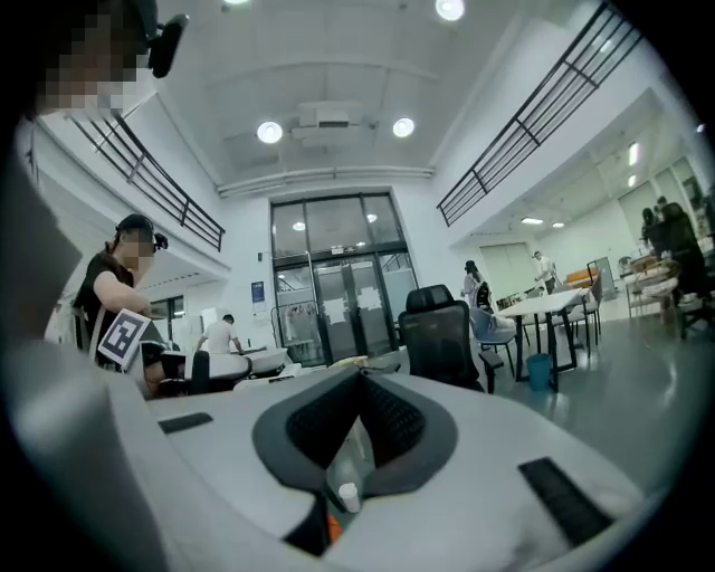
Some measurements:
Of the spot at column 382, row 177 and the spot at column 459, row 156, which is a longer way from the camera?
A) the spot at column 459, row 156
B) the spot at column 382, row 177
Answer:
B)
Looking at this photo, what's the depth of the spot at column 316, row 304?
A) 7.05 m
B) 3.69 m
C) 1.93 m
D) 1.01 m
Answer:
B)
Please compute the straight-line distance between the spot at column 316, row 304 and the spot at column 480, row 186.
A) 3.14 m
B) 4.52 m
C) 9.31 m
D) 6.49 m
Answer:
B)
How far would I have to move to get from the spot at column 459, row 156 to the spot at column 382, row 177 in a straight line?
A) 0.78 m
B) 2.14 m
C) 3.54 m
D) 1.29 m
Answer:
B)
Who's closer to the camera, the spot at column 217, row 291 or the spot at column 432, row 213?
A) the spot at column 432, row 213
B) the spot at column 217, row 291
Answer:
B)
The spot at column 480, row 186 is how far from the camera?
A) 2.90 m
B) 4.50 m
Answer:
A)
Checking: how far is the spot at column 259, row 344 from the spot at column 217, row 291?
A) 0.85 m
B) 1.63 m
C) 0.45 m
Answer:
B)
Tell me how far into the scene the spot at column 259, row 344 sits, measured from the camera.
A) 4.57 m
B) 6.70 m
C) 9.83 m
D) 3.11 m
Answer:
D)
